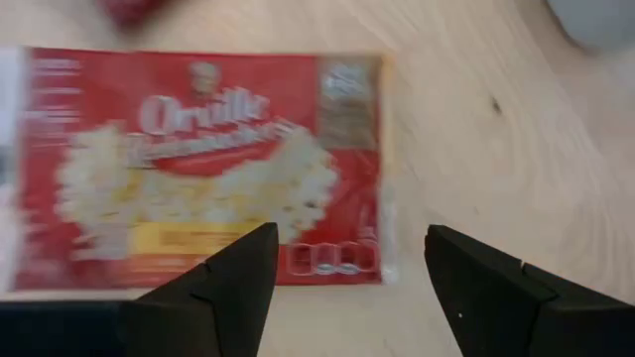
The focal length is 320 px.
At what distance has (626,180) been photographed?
0.490ft

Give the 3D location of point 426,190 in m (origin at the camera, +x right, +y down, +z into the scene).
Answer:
(0.049, 0.005, 0.148)

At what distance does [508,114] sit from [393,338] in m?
0.118

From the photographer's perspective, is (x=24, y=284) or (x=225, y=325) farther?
(x=24, y=284)

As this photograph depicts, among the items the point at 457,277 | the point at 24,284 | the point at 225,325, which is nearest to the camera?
the point at 225,325

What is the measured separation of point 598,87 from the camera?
150 mm

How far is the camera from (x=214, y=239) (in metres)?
0.131

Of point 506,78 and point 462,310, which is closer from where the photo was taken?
point 462,310

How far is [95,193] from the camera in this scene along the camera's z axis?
130 mm

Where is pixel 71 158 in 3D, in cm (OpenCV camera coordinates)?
(-10.2, -0.9, 13.0)

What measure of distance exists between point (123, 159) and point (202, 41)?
0.211 feet

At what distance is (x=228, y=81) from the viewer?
0.133 meters

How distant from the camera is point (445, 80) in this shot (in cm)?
14.9

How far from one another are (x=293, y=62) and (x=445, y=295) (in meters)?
0.105

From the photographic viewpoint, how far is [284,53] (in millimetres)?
148

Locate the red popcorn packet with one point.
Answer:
(198, 170)

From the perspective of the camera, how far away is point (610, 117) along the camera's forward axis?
0.150 metres

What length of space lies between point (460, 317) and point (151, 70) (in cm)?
14.3
